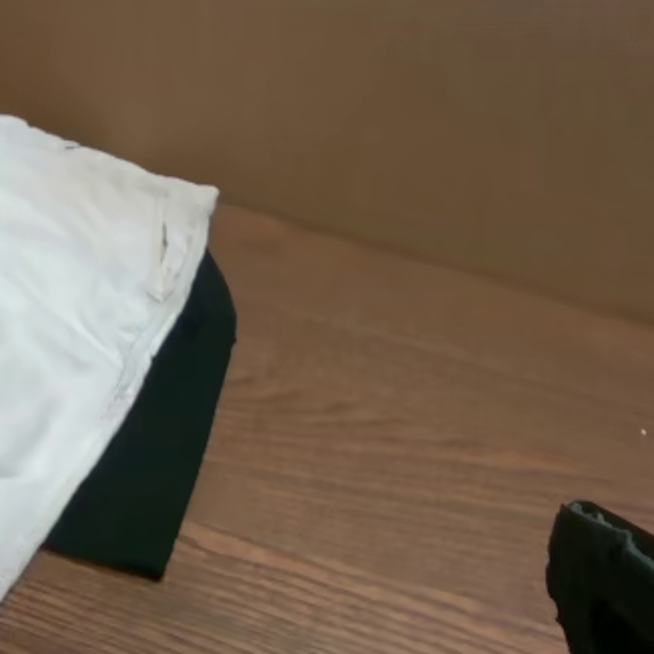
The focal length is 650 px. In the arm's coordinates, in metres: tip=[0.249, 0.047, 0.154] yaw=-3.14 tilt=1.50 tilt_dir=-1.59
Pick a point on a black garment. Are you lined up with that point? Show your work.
Black garment: pixel (115, 530)
Where the gripper would land if it went straight down: below the picture
Offset right in the picture ≈ -0.020 m
Offset up in the picture ≈ 0.127 m
Picture right, in the arm's axes = (cos(yaw), sin(yaw)) = (cos(-3.14), sin(-3.14)) = (-1.000, -0.002)
Picture up, in the arm's axes = (-sin(yaw), cos(yaw)) = (0.002, -1.000)
Move = offset right × picture right + offset up × picture up = -0.020 × (-1.000, -0.002) + 0.127 × (0.002, -1.000) = (0.020, -0.127) m
Target = tip + move = (0.249, 0.047) + (0.020, -0.127) = (0.269, -0.080) m
Distance to move = √(0.020² + (-0.127)²) = 0.129 m
Lined up (within 0.02 m)? 0.129 ≥ 0.02, so no
